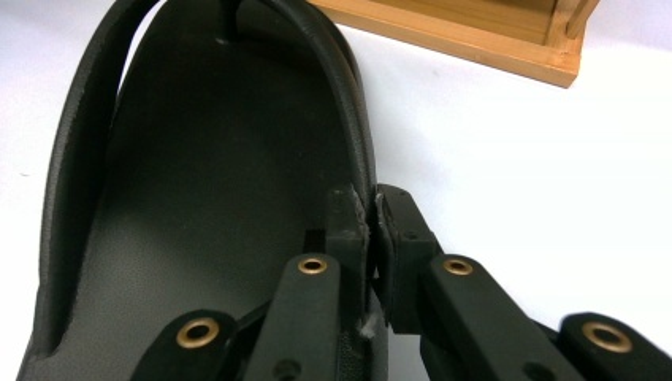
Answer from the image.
[request] Who's closer to the camera, point (129, 129) or point (102, 284)?
[reply] Point (102, 284) sits closer.
[request] Which is closer to the camera if you compare point (452, 191) and point (67, 275)?
[reply] Point (67, 275) is closer.
[request] what depth is point (78, 261) at
Answer in mm.
[reply] 137 millimetres, roughly.
[request] Measured from the camera, is point (171, 157) farther than point (577, 94)?
[reply] No
[request] Measure point (452, 191) to point (78, 261), straight line. Answer in mm.
[reply] I get 162 millimetres.
[request] Any idea how far point (102, 284) is from point (577, 94) (mm)?
[reply] approx 254 millimetres
